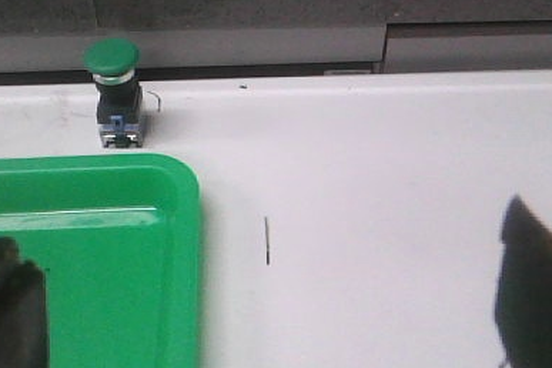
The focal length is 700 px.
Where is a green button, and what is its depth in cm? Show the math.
Location: (114, 56)
Endpoints: (84, 57), (137, 57)
Size in the image = 137 - 84 = 53 px
Actual size ≈ 3.6 cm
Depth = focal length * actual size / size in the image = 700 * 3.6 / 53 = 47.5 cm
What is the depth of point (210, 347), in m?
0.395
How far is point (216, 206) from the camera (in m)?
0.474
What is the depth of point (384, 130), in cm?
52.7
